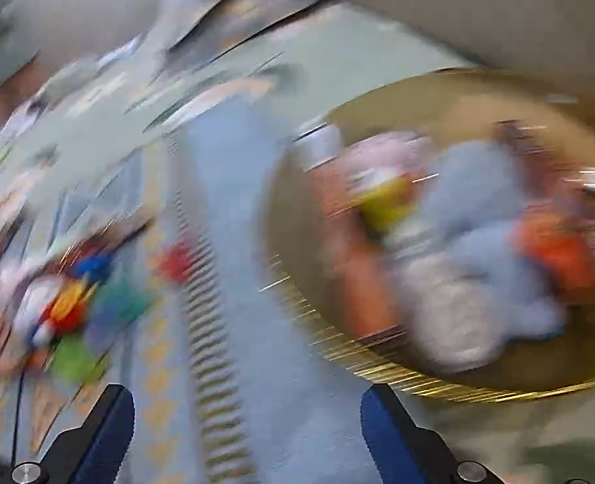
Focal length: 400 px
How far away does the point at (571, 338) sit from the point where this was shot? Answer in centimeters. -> Its depth is about 18.6 centimeters.
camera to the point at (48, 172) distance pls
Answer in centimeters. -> Estimated at 63.6 centimeters.
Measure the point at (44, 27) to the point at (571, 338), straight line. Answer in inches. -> They're about 92.8 inches apart.
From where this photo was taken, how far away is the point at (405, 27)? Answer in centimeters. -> Close to 54.0 centimeters.
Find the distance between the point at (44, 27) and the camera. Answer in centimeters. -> Around 160.2 centimeters.
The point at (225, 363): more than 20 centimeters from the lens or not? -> yes
